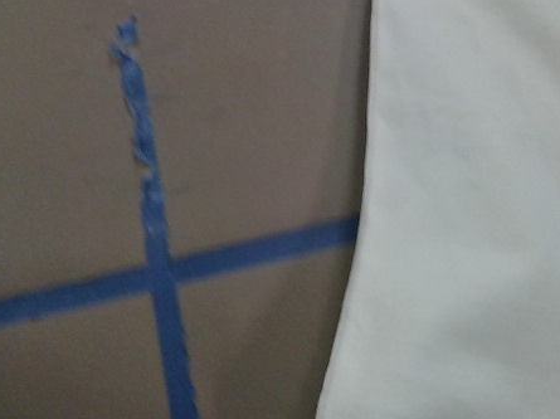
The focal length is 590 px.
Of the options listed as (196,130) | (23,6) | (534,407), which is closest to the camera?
(534,407)

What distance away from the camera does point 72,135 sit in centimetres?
24.4

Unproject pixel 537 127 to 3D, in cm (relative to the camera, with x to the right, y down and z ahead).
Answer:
(10.2, -3.2, 22.8)

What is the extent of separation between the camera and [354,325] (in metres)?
0.204

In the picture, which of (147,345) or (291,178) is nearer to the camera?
(147,345)

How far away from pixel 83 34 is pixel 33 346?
139 millimetres

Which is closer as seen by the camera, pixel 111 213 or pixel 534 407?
pixel 534 407

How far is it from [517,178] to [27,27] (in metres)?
0.223

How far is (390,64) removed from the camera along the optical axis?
246mm

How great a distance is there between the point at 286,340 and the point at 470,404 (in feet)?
0.210

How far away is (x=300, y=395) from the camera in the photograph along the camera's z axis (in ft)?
0.650

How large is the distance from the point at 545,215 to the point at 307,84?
107mm

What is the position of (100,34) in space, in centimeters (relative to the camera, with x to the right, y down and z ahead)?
(-8.1, -7.9, 26.4)

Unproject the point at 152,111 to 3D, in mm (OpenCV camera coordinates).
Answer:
(-53, -41, 246)

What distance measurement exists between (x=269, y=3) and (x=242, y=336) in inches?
5.92

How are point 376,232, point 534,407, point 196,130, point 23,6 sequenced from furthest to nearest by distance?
point 23,6, point 196,130, point 376,232, point 534,407

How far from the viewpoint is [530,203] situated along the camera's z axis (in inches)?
8.47

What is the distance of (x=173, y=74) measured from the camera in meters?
0.253

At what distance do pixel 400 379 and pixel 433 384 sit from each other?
0.035 feet

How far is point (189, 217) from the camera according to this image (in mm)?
227

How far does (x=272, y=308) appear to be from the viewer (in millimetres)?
210

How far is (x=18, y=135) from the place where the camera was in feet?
0.807
